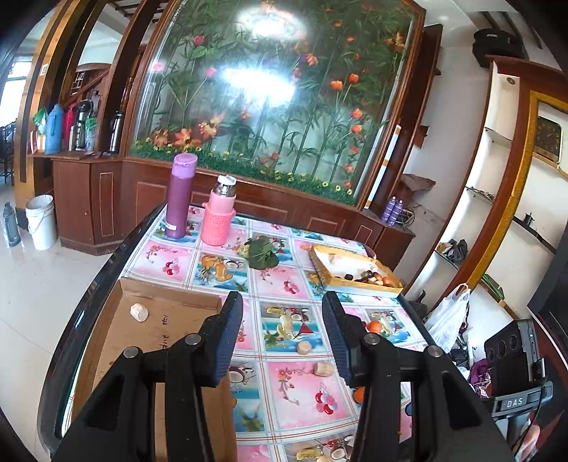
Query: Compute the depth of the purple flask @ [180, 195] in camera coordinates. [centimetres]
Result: The purple flask @ [180, 195] sits about 50.5 centimetres away.
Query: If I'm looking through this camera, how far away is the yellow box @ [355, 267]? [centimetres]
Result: About 74.6 centimetres from the camera.
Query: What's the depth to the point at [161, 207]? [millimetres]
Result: I'd say 653 millimetres.
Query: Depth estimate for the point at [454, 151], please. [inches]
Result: Somewhere near 53.1 inches.
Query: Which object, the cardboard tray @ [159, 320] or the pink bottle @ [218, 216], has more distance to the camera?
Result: The pink bottle.
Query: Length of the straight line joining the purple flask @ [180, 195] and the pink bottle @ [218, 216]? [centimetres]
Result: About 11.6 centimetres.
